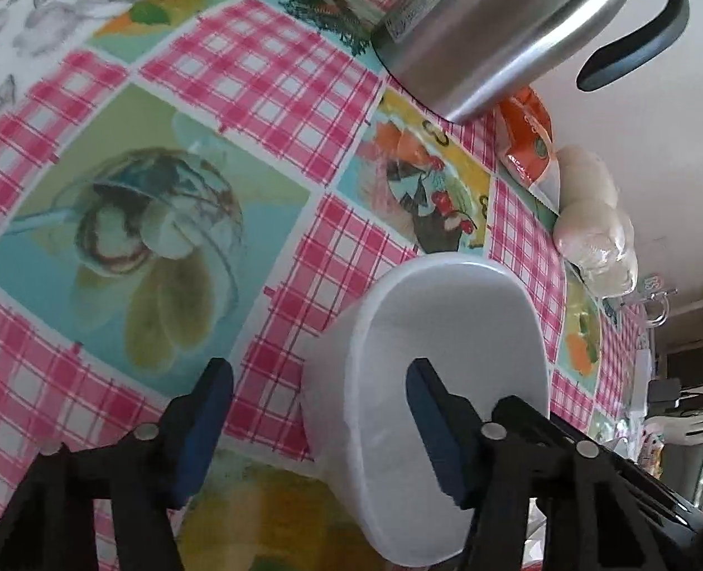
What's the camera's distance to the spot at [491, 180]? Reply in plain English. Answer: It's 10.2 inches away.
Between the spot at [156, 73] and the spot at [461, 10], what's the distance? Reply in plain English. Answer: ~7.8 inches
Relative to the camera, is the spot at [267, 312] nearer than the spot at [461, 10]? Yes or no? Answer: Yes
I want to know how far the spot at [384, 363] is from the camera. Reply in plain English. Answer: I'd estimate 6.4 inches.
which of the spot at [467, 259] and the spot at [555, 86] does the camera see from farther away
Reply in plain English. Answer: The spot at [555, 86] is further.
